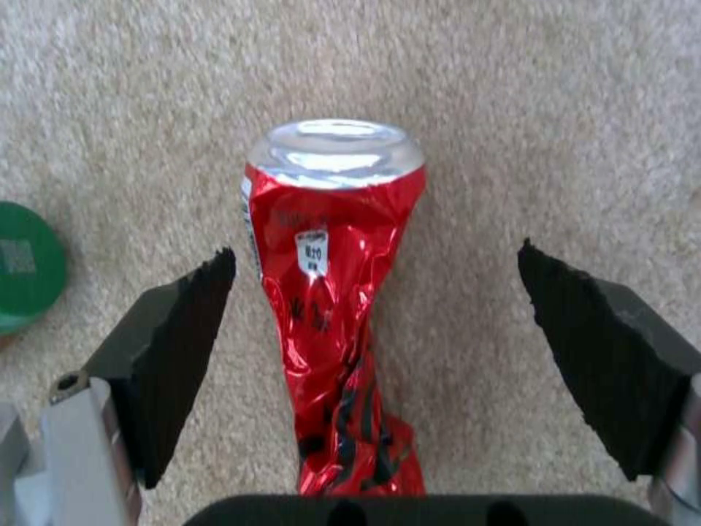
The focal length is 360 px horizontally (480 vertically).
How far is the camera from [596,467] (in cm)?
13.7

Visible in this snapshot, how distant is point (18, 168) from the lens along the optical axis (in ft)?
0.58

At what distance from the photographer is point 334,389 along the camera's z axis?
4.48 inches

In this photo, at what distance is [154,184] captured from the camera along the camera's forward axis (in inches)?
6.44

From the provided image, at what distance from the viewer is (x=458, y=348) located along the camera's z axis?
0.473 ft

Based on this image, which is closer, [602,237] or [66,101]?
[602,237]

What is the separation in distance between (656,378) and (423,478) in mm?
97

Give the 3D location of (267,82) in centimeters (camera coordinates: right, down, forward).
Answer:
(-3.5, -5.7, 14.9)

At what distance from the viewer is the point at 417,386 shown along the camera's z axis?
0.15m

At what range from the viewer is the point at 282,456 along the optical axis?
0.525ft

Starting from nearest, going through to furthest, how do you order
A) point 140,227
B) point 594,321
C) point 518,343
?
1. point 594,321
2. point 518,343
3. point 140,227

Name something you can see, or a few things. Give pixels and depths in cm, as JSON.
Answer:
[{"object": "crushed red can", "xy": [328, 242], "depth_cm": 10.8}]

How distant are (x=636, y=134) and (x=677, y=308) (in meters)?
0.05

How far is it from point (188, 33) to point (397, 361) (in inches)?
5.44

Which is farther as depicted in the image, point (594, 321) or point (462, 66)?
point (462, 66)

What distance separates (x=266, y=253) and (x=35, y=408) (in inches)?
6.37

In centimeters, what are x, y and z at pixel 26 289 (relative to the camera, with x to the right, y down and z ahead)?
(-13.8, 0.8, 15.1)

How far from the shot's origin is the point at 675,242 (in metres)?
0.13
